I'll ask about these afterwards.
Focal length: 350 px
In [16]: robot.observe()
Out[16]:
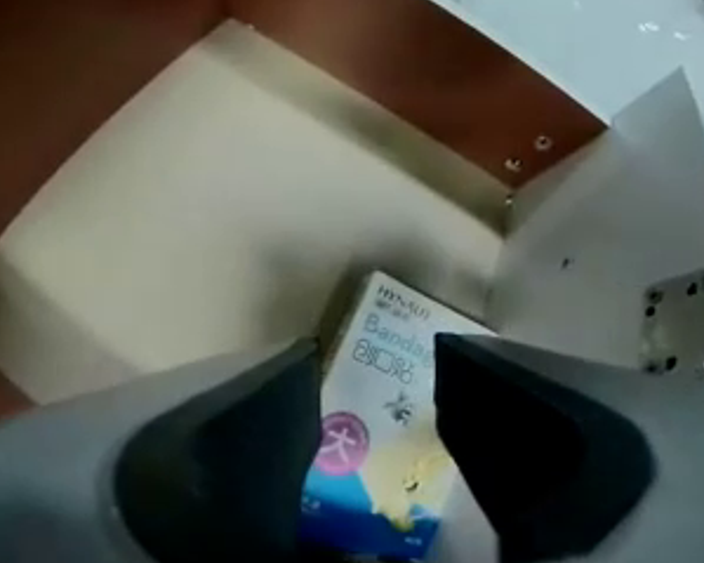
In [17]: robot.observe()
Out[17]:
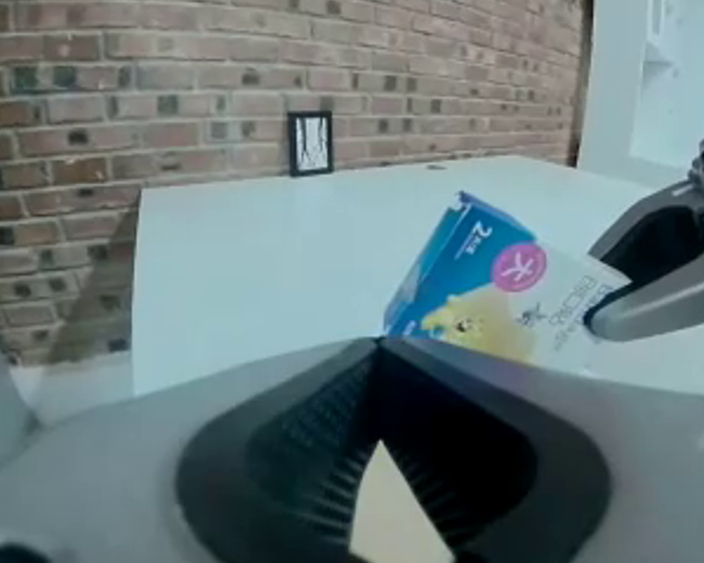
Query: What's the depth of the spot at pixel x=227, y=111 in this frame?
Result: approx. 67.7 cm
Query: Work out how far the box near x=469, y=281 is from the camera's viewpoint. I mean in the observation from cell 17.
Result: approx. 17.9 cm
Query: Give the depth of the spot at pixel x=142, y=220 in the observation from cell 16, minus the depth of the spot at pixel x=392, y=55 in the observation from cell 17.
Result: -60.9 cm
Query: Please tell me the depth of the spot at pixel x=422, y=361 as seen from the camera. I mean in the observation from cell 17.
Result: approx. 10.4 cm
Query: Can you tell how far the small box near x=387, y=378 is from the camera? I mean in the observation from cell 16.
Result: approx. 19.9 cm
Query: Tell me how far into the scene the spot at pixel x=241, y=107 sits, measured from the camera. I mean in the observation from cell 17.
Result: approx. 68.6 cm
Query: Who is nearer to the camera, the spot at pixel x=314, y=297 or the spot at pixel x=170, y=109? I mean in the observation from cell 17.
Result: the spot at pixel x=314, y=297
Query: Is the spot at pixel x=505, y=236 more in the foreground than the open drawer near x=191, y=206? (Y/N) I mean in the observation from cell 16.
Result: N
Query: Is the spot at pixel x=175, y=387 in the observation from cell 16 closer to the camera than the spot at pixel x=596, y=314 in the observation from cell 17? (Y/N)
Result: Y
